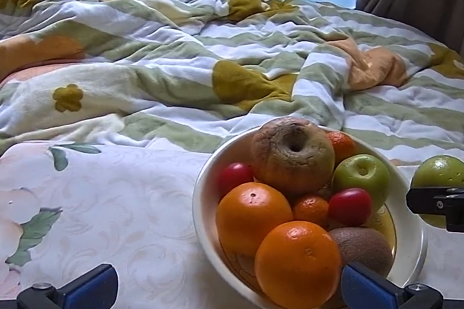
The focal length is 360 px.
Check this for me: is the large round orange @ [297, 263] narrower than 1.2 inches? no
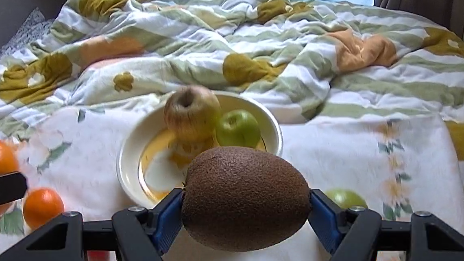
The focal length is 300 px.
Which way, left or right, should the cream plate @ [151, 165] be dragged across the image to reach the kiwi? right
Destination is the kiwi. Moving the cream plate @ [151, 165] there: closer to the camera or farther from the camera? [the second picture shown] closer
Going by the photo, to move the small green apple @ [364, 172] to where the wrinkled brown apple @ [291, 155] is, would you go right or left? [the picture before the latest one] left
